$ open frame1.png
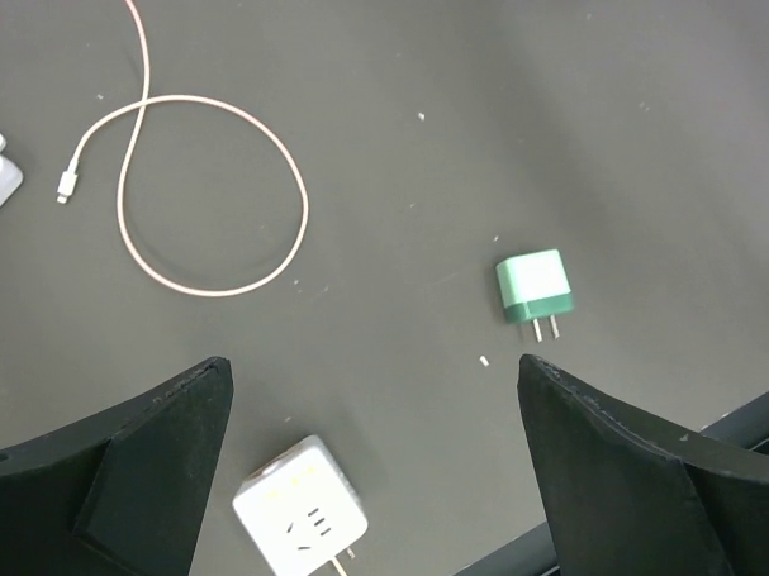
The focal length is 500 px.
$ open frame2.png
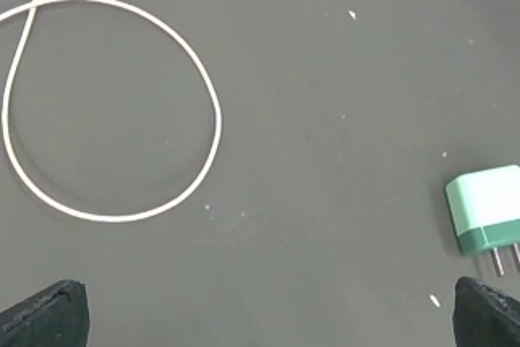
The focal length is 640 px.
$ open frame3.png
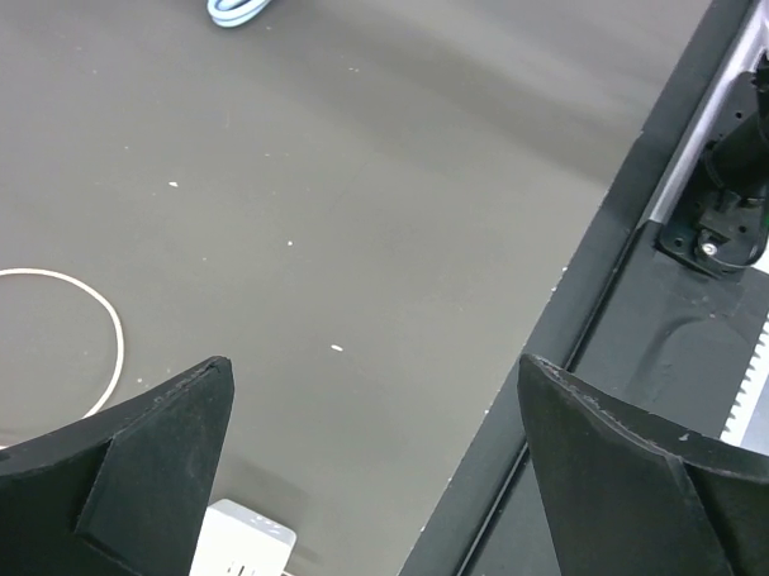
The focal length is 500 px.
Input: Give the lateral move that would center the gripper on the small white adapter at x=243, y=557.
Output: 7.2 cm to the left
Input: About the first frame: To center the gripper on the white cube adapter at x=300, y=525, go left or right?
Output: Left
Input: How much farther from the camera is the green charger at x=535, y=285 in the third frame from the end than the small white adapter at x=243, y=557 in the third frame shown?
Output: 5.7 cm
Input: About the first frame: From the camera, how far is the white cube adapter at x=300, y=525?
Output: 27.0 cm
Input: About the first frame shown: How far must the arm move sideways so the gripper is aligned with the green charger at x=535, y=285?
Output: 10.9 cm to the right
